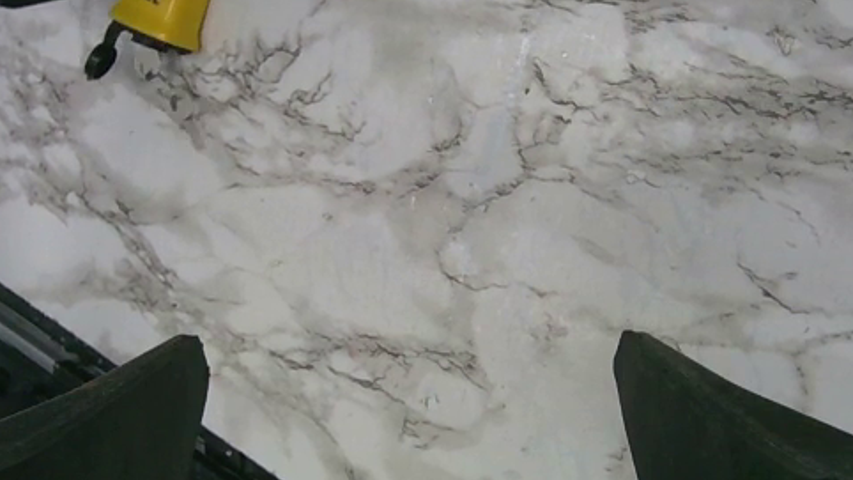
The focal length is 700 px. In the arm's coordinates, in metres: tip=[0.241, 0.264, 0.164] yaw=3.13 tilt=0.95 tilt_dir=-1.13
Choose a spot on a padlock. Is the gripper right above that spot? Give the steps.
Padlock: pixel (160, 6)
Where the gripper would land: (619, 287)
Offset right in the image ≈ -0.232 m
Offset up in the image ≈ 0.142 m
Image right, in the arm's axes = (cos(yaw), sin(yaw)) = (cos(3.13), sin(3.13)) = (-1.000, 0.012)
Image up, in the arm's axes = (-sin(yaw), cos(yaw)) = (-0.012, -1.000)
Move = offset right * image right + offset up * image up = -0.232 * (-1.000, 0.012) + 0.142 * (-0.012, -1.000) = (0.230, -0.145) m
Goal = tip + move = (0.241, 0.264) + (0.230, -0.145) = (0.471, 0.119) m
Distance to move = sqrt(0.230^2 + (-0.145)^2) = 0.272 m
Lined up (within 0.02 m)? 0.272 >= 0.02, so no
